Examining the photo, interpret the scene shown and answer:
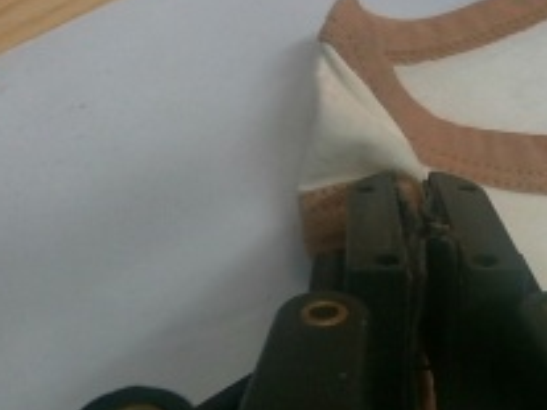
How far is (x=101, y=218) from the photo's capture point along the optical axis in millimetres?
114

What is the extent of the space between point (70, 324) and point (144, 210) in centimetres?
2.4

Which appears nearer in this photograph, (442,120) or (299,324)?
(299,324)

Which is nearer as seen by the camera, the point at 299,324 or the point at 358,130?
the point at 299,324

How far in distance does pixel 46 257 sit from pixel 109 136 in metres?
0.03

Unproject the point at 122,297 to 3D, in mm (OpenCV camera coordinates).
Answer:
(-26, 17, 107)

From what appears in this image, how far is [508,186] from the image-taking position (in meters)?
0.11

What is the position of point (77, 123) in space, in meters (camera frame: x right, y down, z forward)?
(-0.040, -0.017, 0.124)

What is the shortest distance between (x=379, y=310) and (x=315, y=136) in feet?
0.13

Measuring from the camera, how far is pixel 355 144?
0.326 feet

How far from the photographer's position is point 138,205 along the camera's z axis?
0.12 m

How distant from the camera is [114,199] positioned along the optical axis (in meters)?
0.12

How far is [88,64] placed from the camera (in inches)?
5.16

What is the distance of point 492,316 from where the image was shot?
0.07 m

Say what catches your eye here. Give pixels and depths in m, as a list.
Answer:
- brown-edged shoulder strap (352, 160): 0.099 m

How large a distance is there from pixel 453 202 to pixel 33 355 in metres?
0.08

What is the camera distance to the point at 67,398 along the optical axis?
101 mm

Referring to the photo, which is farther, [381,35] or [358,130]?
[381,35]
